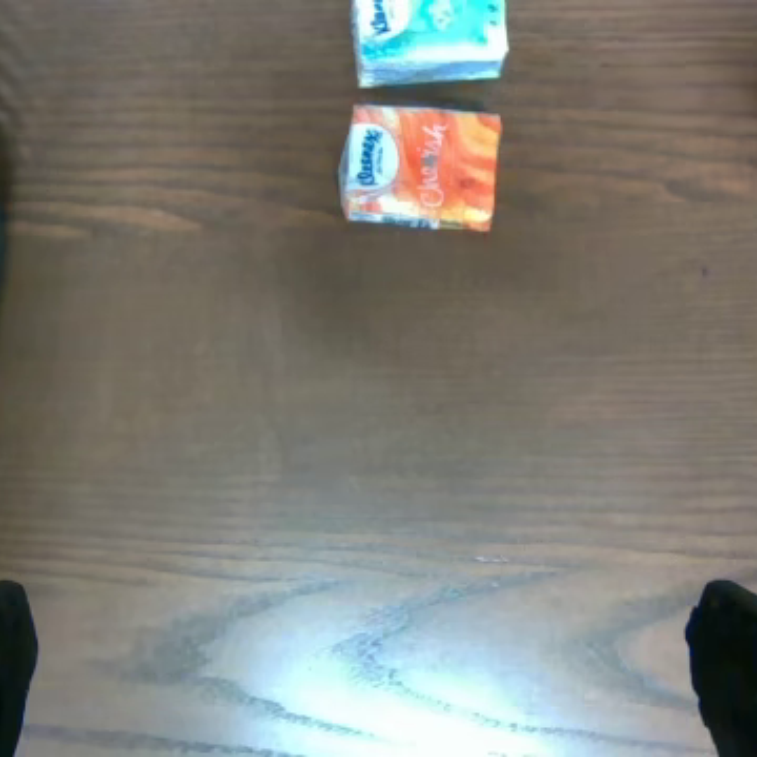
Operator: how much sideways and how much vertical for the gripper to target the small teal-green packet
Reply in plain English.
Robot: 35 mm right and 75 mm up.
Operator: How far off are the gripper fingertips from the orange pack? Reply in plain English.
Robot: 276 mm in a straight line.
